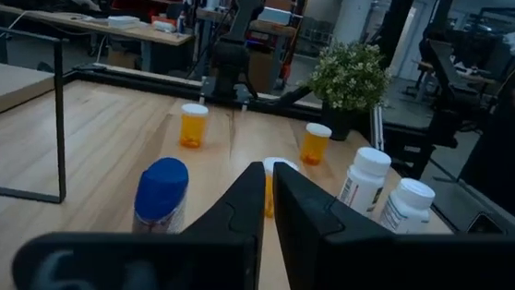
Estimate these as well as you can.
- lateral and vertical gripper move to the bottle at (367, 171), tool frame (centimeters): 14.9 right, then 13.3 down
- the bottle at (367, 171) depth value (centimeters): 39.0
